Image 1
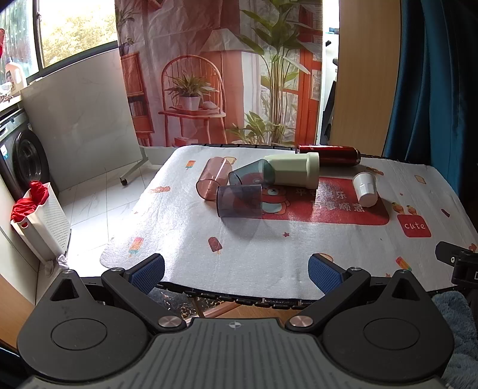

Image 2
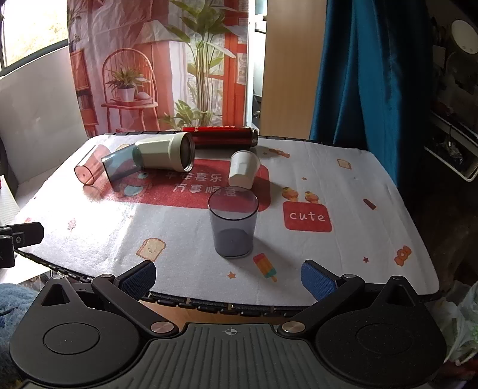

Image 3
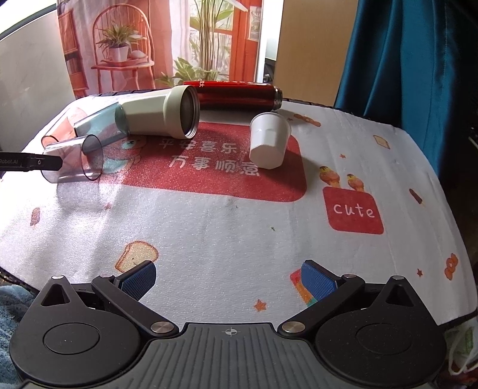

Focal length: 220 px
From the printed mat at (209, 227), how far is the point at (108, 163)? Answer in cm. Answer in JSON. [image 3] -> {"result_cm": 20.5}
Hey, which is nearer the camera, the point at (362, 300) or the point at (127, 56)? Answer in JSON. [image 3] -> {"result": "point at (362, 300)"}
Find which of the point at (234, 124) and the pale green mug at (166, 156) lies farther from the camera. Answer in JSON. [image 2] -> {"result": "point at (234, 124)"}
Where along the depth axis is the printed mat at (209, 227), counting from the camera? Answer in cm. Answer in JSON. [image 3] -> {"result_cm": 25.3}
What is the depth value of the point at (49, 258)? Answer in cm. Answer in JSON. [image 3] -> {"result_cm": 20.8}
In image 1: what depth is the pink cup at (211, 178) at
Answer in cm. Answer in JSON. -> {"result_cm": 47.9}
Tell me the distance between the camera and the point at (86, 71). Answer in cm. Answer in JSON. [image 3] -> {"result_cm": 92.0}
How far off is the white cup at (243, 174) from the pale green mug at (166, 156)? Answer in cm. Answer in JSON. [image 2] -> {"result_cm": 17.1}
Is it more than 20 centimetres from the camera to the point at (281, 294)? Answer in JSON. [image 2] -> {"result": true}
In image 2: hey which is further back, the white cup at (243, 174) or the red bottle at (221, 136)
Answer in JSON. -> {"result": "red bottle"}
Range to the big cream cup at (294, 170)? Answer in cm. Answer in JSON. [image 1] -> {"result_cm": 49.2}
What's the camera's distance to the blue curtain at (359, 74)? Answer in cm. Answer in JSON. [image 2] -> {"result_cm": 46.7}
